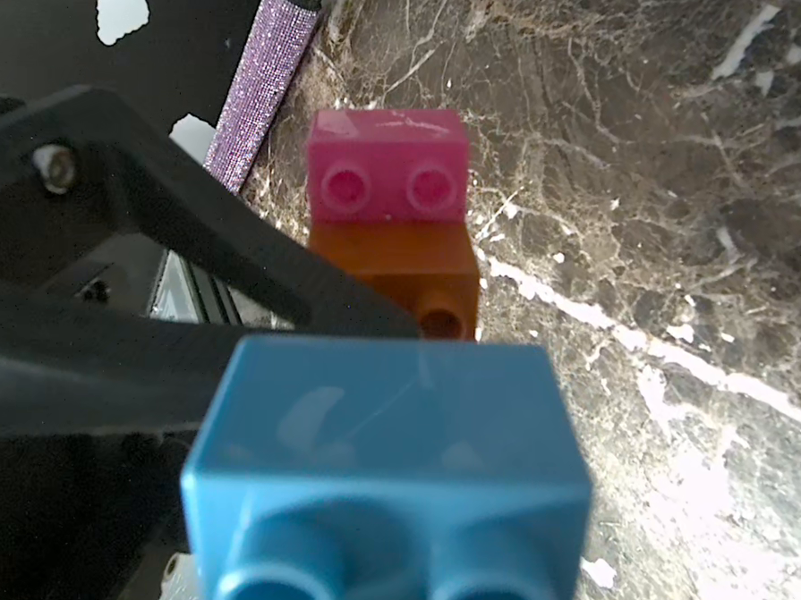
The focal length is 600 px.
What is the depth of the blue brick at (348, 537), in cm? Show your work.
True size ≈ 3.2 cm
Edges: (190, 537), (585, 537)
Size in pixels = 585 − 190 = 395 px
Distance from the camera = focal length × true size / size in pixels = 600 × 3.2 / 395 = 4.9 cm
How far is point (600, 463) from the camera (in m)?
0.224
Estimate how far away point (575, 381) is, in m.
0.236
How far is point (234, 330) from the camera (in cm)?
8.4
